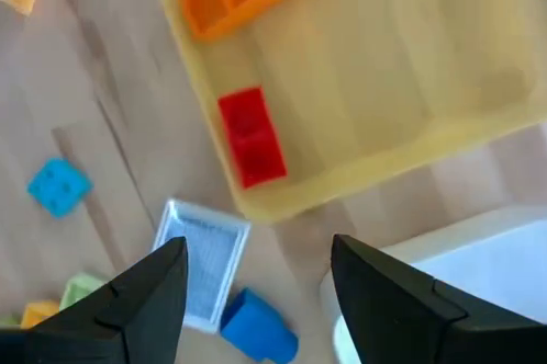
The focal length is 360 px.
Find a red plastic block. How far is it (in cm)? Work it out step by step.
Position in the image: (252, 138)
Edges: (237, 92), (264, 181)
Span in pixels = sqrt((264 - 237)^2 + (181 - 92)^2) = 93 px
True span ≈ 6.2 cm
Distance from the camera = focal length * true span / span in pixels = 360 * 6.2 / 93 = 24.0 cm
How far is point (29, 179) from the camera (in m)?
0.286
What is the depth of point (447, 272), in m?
0.280
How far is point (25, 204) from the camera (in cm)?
28.8
